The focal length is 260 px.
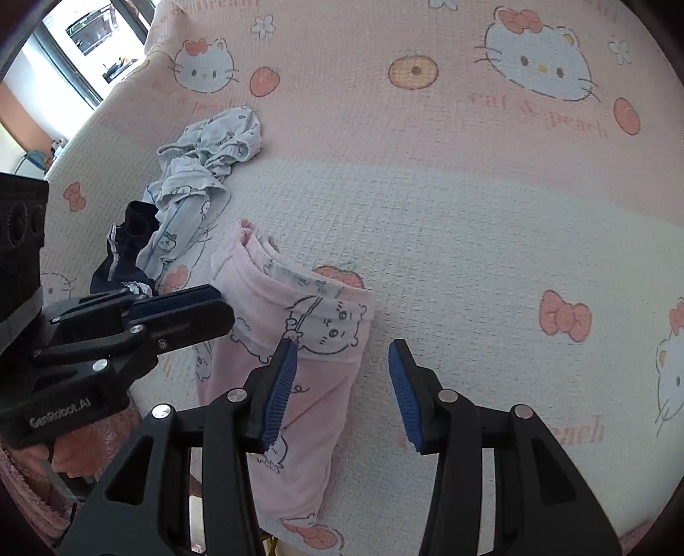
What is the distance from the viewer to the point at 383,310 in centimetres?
18.6

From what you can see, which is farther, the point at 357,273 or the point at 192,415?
the point at 357,273

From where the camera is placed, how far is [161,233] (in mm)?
286

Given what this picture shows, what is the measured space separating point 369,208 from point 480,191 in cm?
10.2

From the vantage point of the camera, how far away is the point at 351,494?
0.139 meters

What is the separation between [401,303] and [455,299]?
0.039 m

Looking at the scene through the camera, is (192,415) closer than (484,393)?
Yes

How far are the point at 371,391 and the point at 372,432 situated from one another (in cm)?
2.9

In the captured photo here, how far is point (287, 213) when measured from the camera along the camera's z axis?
25.6 centimetres

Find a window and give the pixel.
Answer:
(86, 34)

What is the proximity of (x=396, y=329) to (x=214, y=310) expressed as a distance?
0.118 m

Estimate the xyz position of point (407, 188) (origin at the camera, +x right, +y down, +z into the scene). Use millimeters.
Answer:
(60, -89, 222)

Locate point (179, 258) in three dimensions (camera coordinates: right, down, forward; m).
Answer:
(-0.208, -0.035, 0.291)

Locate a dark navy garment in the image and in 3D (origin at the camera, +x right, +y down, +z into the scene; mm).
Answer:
(124, 248), at (-311, -54, 279)

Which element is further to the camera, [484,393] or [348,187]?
[348,187]

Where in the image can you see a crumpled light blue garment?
[200,170]

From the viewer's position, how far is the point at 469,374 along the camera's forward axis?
0.149 metres

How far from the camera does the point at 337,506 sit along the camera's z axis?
0.137 metres

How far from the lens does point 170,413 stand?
0.199 ft

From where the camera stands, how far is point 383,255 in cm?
20.3
